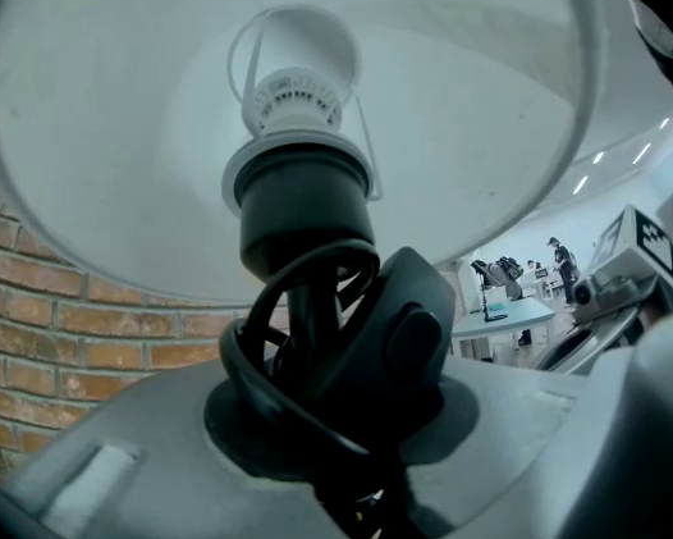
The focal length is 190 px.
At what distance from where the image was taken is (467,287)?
226.3 centimetres

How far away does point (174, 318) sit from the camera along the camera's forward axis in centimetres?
31.8

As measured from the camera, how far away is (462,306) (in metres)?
2.077

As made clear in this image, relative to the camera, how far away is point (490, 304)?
179.7 centimetres

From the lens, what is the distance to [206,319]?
0.363m

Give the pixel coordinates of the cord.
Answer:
(251, 360)

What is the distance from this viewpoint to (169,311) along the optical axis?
1.030 ft

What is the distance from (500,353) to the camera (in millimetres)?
2156

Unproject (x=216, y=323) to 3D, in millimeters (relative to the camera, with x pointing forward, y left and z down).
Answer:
(376, 254, 119)

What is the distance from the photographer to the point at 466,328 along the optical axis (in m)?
1.383
